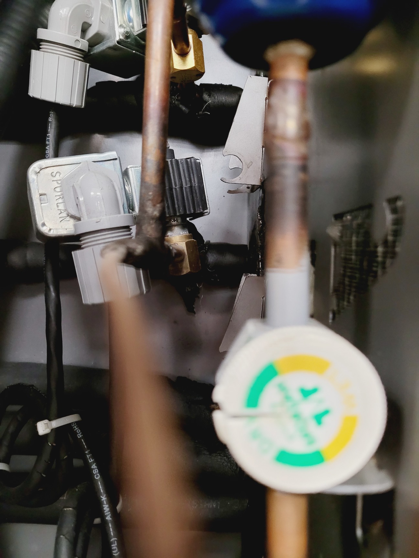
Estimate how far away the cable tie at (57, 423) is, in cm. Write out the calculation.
Opposite edges: (37, 429), (79, 415)
Actual size ~ 2.1 cm
Apparent size = sqrt((79 - 37)**2 + (429 - 415)**2) = 44 px
Focal length ~ 420 px
Distance from the camera = focal length * actual size / apparent size = 420 * 2.1 / 44 = 20.0 cm
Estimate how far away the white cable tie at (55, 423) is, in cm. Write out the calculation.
Opposite edges: (37, 430), (79, 415)
Actual size ~ 2.1 cm
Apparent size = sqrt((79 - 37)**2 + (430 - 415)**2) = 45 px
Distance from the camera = focal length * actual size / apparent size = 420 * 2.1 / 45 = 19.6 cm
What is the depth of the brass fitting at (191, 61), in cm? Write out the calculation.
Opposite edges: (189, 28), (188, 82)
Actual size ~ 3.3 cm
Apparent size = sqrt((189 - 188)**2 + (82 - 28)**2) = 54 px
Distance from the camera = focal length * actual size / apparent size = 420 * 3.3 / 54 = 25.7 cm
